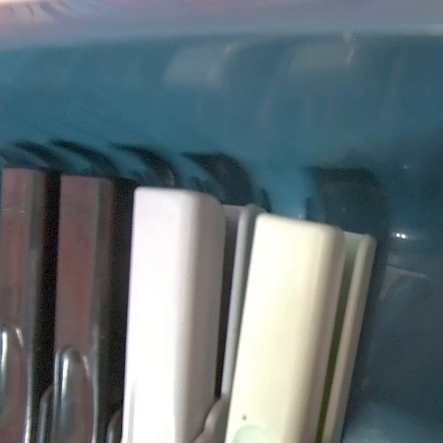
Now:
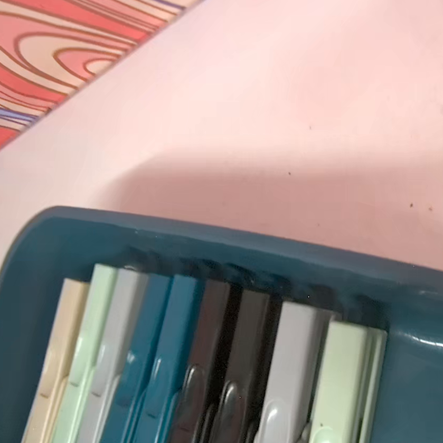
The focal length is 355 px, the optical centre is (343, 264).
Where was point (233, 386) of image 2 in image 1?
[70, 356]
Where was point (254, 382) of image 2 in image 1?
[105, 345]
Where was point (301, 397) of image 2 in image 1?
[188, 365]
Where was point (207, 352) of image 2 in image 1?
[22, 302]
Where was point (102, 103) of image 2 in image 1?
out of view
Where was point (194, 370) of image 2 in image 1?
[6, 335]
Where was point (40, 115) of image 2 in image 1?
out of view
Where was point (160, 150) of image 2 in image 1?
out of view
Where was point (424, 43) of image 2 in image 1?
out of view
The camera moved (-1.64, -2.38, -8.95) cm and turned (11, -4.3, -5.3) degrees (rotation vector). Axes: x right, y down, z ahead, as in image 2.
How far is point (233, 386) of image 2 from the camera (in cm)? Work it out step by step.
Match in image 1: (70, 356)
Lens distortion: small, but non-square pixels can throw off triangulation
Depth: about 19.5 cm
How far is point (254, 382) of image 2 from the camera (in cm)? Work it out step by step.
Match in image 1: (105, 345)
Lens distortion: small, but non-square pixels can throw off triangulation
Depth: about 19.3 cm
